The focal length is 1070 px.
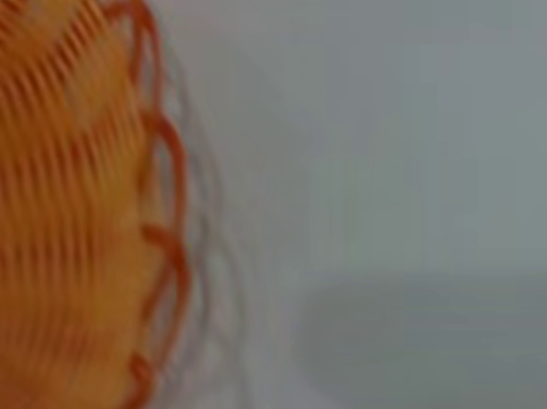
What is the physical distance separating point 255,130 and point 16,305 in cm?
8.7

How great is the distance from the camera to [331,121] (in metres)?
0.322

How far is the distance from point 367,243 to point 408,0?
0.282 feet

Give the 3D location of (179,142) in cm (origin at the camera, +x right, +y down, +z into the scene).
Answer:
(-2.7, -1.8, 31.3)

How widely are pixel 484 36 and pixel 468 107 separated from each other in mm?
27

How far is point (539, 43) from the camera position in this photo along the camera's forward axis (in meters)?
0.342

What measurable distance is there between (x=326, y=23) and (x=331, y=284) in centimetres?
8.7

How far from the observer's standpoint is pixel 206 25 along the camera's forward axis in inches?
13.03

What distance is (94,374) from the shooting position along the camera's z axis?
0.268 metres

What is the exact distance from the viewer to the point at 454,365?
29.3cm

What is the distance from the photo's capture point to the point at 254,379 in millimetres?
286

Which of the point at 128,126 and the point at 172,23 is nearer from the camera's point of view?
the point at 128,126

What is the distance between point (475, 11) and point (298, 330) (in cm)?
12.4

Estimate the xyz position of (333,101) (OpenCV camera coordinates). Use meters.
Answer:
(0.018, -0.031, 0.325)

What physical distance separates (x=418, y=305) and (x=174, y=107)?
92mm

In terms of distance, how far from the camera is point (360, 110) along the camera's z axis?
1.064ft

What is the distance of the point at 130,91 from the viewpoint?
0.283 m

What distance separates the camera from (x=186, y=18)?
1.086ft

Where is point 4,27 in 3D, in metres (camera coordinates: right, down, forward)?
(-0.074, -0.049, 0.301)
